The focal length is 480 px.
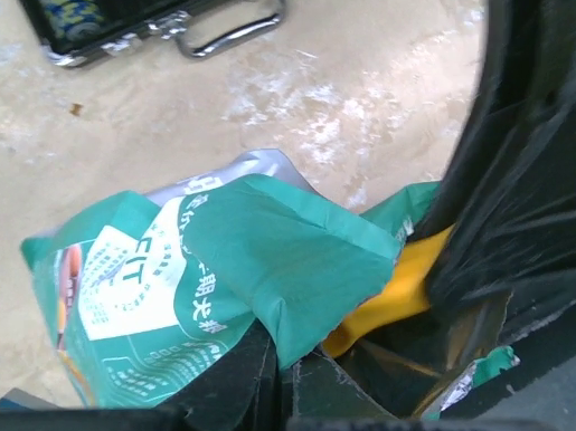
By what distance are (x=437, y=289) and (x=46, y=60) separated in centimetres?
41.2

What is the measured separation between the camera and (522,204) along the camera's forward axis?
6.12 inches

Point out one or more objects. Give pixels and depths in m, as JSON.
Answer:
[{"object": "teal bag", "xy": [279, 242], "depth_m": 0.145}]

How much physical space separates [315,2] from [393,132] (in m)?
0.136

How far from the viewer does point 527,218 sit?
158 millimetres

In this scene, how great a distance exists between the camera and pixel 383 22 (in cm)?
44.3

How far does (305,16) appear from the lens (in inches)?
17.35

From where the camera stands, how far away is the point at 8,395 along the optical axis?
0.448 m

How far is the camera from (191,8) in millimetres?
406

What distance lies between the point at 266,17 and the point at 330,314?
0.380 meters

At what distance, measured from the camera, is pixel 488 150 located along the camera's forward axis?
179mm

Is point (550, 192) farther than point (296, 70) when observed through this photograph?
No

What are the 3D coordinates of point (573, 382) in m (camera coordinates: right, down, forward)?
(0.292, 0.171, 0.467)

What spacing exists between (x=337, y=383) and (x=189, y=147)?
386 mm

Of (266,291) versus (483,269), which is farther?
(483,269)

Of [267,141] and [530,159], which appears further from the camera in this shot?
[267,141]

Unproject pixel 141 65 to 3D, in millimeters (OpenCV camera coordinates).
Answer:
(-130, -134, 441)

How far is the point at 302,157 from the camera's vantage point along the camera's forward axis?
0.451 metres
